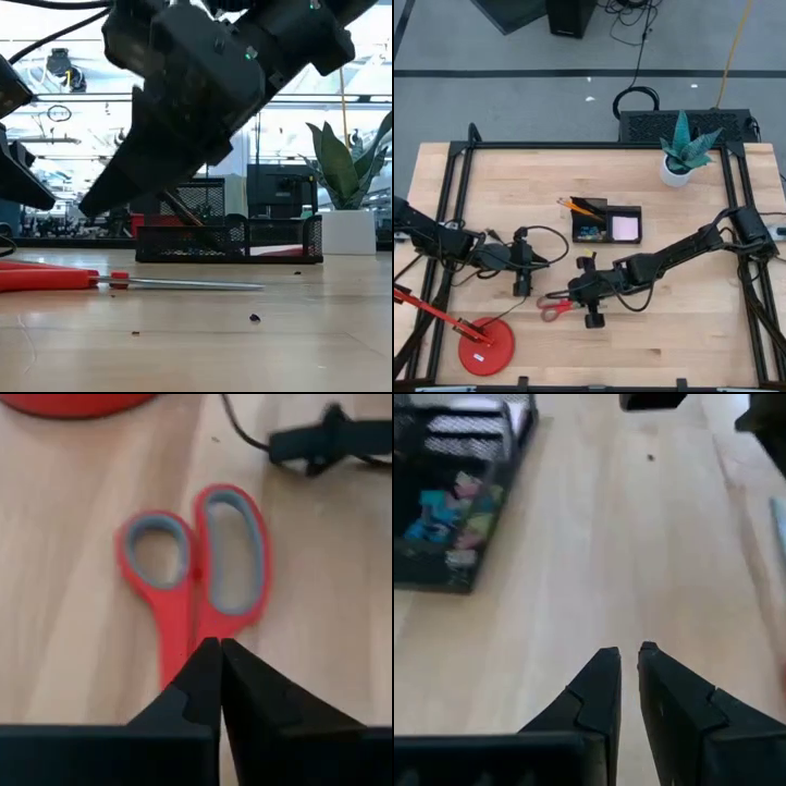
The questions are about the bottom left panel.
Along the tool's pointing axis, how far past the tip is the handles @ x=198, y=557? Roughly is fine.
8 centimeters

